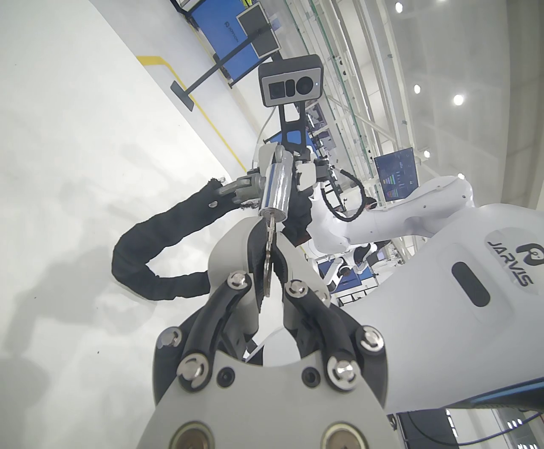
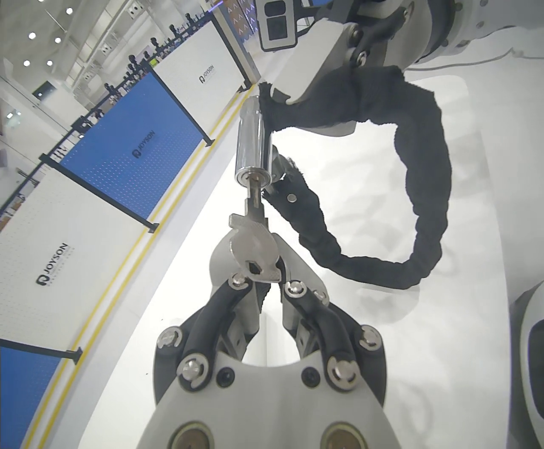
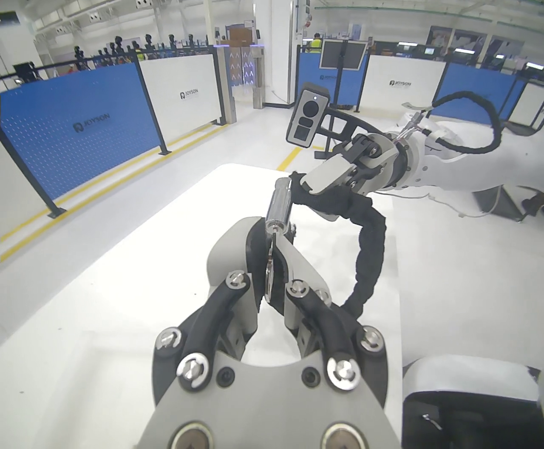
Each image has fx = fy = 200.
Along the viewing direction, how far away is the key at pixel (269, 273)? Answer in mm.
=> The estimated depth of the key at pixel (269, 273) from the camera is 118mm.
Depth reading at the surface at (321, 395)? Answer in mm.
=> The distance between the camera and the surface at (321, 395) comes out to 53mm.
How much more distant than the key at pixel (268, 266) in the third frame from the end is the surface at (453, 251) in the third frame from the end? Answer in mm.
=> Along the optical axis, the surface at (453, 251) in the third frame from the end is offset behind the key at pixel (268, 266) in the third frame from the end by 176mm.
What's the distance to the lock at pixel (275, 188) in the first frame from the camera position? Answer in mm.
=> Relative to the camera, the lock at pixel (275, 188) in the first frame sits at a depth of 129mm.
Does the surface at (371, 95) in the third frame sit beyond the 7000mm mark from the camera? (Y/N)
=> N
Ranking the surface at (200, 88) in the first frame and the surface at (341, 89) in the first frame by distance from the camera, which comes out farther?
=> Given the surface at (200, 88) in the first frame and the surface at (341, 89) in the first frame, the farther one from the lens is the surface at (341, 89) in the first frame.
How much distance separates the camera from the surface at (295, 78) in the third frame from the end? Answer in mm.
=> The surface at (295, 78) in the third frame from the end appears at a camera distance of 205mm.
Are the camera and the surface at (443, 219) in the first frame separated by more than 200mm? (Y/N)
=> Y
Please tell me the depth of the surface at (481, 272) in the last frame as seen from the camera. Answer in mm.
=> The scene depth at the surface at (481, 272) in the last frame is 1256mm.
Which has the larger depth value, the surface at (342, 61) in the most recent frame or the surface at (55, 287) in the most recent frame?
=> Given the surface at (342, 61) in the most recent frame and the surface at (55, 287) in the most recent frame, the farther one from the lens is the surface at (342, 61) in the most recent frame.
